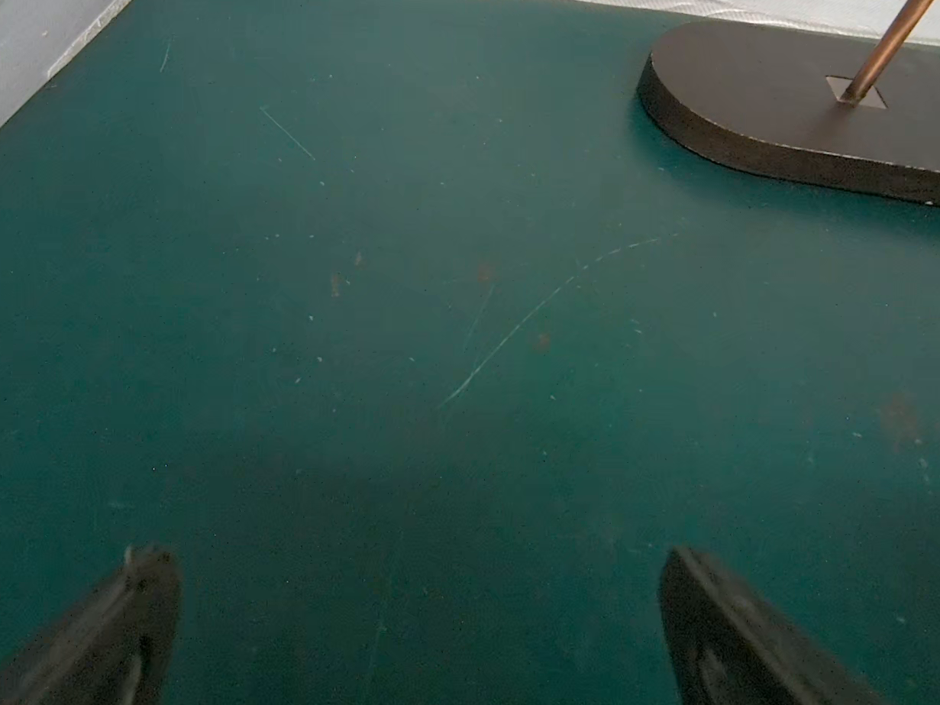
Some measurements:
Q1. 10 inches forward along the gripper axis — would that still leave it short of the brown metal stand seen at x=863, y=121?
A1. No.

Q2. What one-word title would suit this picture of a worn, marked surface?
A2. Scratches

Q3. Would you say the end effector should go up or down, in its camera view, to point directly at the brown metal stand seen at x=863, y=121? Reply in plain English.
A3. Up from the camera's view.

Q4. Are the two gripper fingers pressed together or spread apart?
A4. Spread apart

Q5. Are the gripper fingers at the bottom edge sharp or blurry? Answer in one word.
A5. Blurry

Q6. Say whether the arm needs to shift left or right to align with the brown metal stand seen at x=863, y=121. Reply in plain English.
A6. Right, that's it.

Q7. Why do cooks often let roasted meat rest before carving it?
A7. Resting helps the meat hold on to its juices when it is cut.

